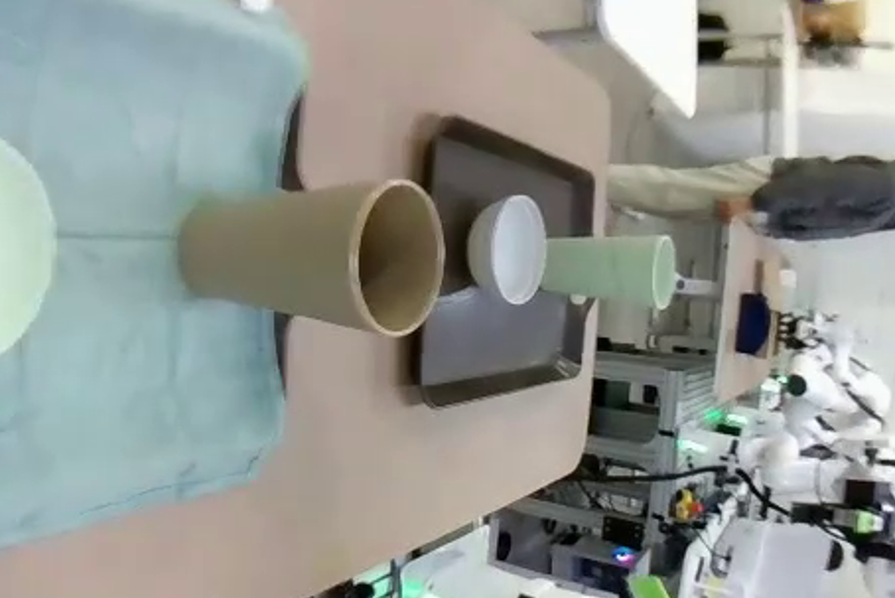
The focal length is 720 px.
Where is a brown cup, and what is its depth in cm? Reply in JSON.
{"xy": [316, 255], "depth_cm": 36.8}
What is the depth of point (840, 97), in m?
3.695
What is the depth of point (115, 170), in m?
0.386
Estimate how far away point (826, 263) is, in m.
5.264
